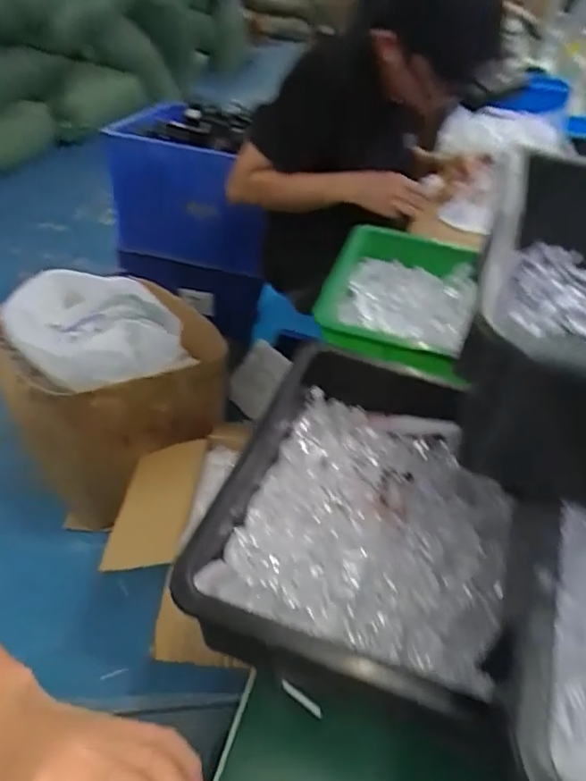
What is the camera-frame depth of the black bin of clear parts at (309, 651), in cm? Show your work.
Opposite edges: (319, 343), (319, 693)
True span parallel to the image plane ≈ 27.4 cm
Apparent span = 693 − 343 = 350 px
Focal length ≈ 540 px
Depth = focal length × true span ÷ apparent span = 540 × 27.4 ÷ 350 = 42.3 cm
